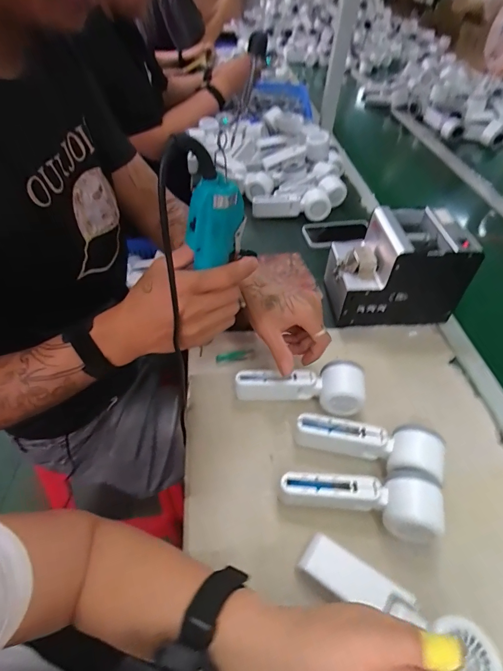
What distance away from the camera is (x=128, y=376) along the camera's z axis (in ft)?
2.009

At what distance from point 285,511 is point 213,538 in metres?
0.082

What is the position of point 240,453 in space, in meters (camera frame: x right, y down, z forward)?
(-0.014, 0.140, 0.444)

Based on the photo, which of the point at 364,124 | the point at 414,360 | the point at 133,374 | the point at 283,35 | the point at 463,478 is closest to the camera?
the point at 463,478

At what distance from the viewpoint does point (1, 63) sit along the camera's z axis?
0.315m

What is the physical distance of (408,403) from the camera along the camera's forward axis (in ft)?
1.701

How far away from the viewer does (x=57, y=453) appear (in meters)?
0.584

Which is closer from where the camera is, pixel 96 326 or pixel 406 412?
pixel 96 326

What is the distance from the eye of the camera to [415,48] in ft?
5.233

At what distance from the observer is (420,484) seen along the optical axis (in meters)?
0.380

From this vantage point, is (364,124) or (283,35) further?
(364,124)

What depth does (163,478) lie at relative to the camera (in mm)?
595

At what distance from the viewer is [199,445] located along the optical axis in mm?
446

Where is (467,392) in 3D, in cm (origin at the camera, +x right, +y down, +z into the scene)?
(29.6, 7.8, 51.1)

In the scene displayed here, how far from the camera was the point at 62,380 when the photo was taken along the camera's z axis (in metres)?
0.379

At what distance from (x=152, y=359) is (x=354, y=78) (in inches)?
58.88

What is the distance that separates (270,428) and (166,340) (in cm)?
17.9

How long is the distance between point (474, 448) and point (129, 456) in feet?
1.605

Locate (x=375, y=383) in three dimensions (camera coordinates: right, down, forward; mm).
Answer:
(178, 68, 536)

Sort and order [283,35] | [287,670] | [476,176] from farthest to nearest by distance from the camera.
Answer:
[283,35], [476,176], [287,670]

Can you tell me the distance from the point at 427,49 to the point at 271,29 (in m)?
0.685

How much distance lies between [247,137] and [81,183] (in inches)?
21.10

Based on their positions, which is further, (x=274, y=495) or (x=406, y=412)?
(x=406, y=412)
